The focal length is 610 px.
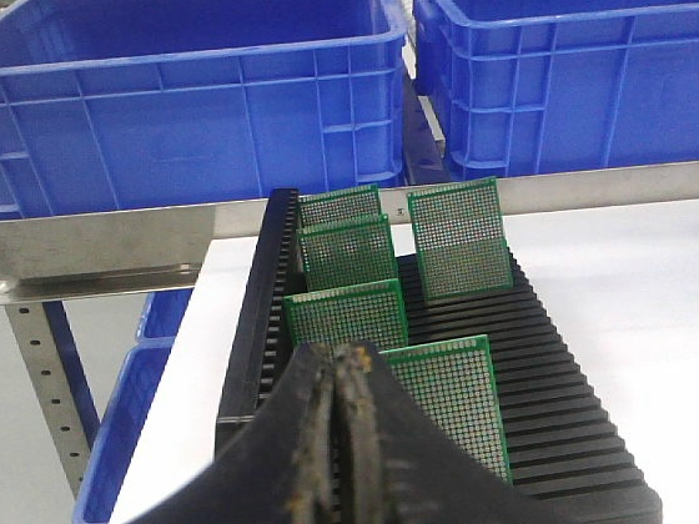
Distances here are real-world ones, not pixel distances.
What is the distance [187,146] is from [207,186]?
0.144ft

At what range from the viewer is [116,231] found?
58.8 cm

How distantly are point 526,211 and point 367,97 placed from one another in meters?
0.194

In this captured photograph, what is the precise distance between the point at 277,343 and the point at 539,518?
0.730ft

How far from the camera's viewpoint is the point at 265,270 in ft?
1.105

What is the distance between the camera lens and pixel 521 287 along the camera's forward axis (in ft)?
1.358

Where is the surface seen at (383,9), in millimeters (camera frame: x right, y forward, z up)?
(32, 576, 239)

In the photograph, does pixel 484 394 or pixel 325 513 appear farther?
pixel 484 394

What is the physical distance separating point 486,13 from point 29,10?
557 mm

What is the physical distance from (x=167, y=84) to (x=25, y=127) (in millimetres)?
136

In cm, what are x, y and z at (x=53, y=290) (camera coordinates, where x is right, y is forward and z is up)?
(-30.9, 63.4, -2.9)

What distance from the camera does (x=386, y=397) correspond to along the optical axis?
9.8cm

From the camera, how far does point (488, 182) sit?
1.335 ft

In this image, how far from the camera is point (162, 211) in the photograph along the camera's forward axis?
580 millimetres

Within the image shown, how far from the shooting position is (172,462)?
1.142 ft

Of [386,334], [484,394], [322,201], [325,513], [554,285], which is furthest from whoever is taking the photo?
[554,285]

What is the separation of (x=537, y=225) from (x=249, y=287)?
342 mm

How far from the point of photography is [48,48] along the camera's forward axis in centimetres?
73.3

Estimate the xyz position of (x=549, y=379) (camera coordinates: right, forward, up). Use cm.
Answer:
(10.6, 33.2, -6.2)

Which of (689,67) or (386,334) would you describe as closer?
(386,334)

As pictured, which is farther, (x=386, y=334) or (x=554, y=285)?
(x=554, y=285)

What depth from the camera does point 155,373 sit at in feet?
3.282

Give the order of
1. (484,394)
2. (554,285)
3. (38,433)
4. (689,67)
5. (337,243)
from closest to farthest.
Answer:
(484,394) < (337,243) < (554,285) < (689,67) < (38,433)
